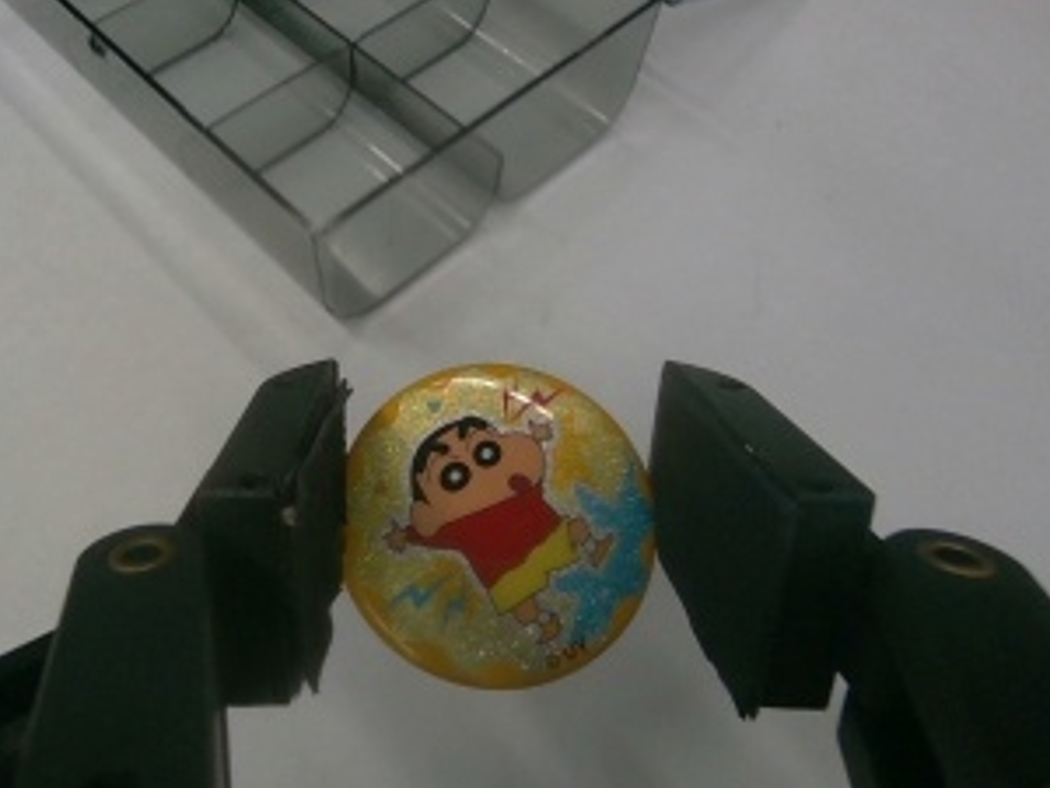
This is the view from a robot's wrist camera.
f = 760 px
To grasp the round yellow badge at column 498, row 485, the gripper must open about 3.5 cm.
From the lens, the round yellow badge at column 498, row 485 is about 8.9 cm away.
